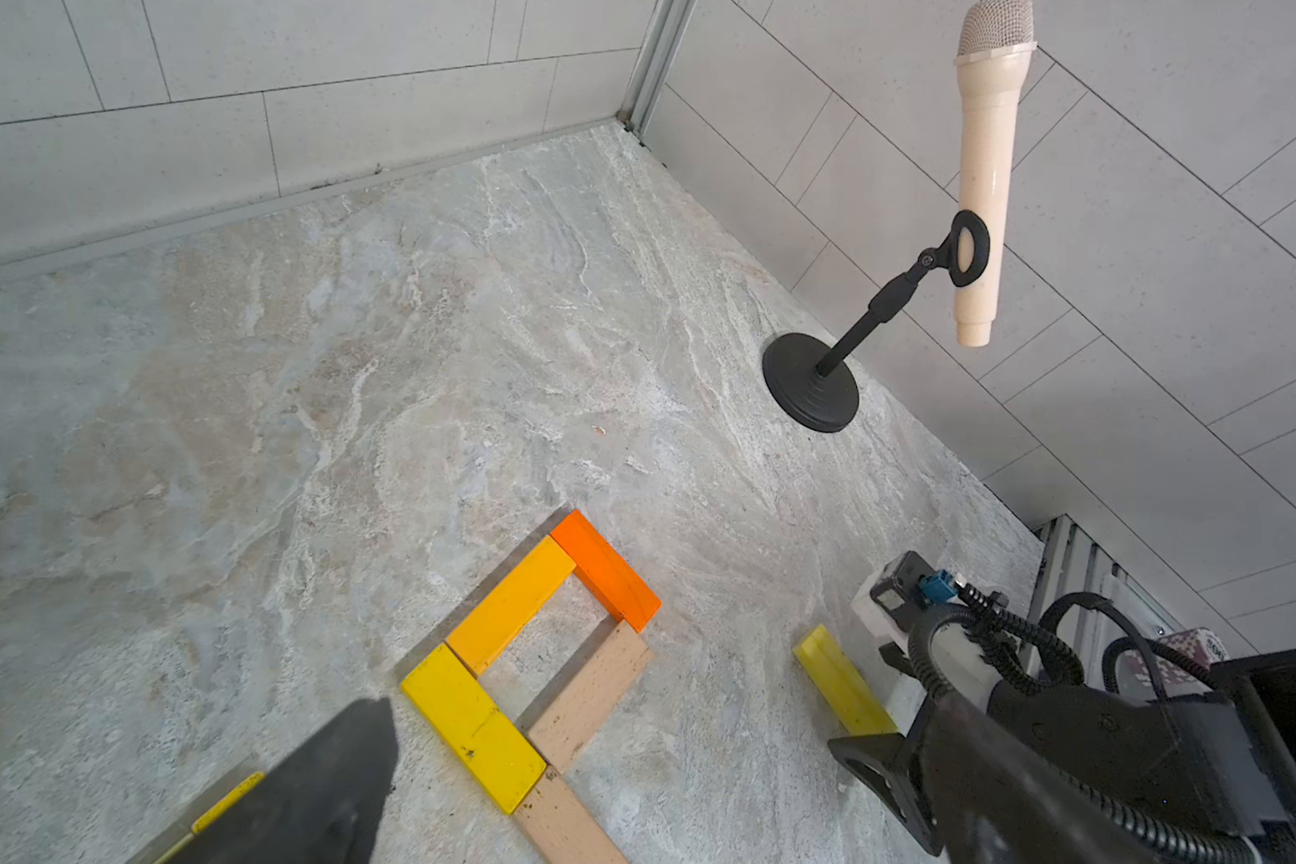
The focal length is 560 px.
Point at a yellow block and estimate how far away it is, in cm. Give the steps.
Pixel: (457, 704)
Endpoints: (421, 664), (528, 791)
Size in pixels = sqrt((528 - 421)**2 + (791 - 664)**2) = 166 px
True size ~ 8.8 cm
Distance = focal length * true size / size in pixels = 560 * 8.8 / 166 = 29.7 cm
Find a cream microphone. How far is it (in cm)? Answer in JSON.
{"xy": [997, 28], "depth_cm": 36.8}
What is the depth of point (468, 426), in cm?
41.9
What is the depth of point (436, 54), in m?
0.501
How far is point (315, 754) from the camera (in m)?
0.078
